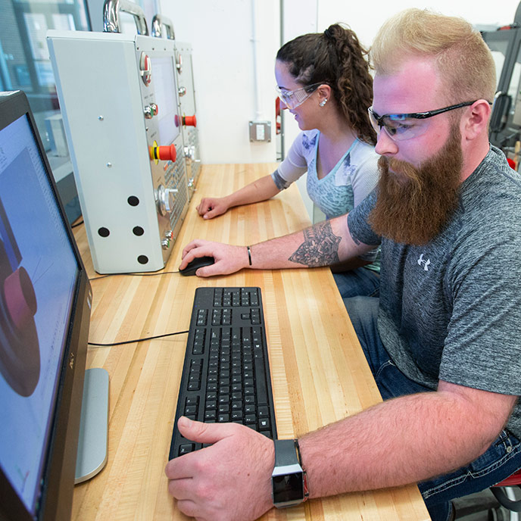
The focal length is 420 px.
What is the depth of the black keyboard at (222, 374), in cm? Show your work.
Edge pixels: (258, 288), (170, 459)
Physical size ≈ 31.3 cm
Size in pixels = √((258 − 170)² + (459 − 288)²) = 192 px
Depth = focal length × physical size ÷ size in pixels = 420 × 31.3 ÷ 192 = 68.5 cm
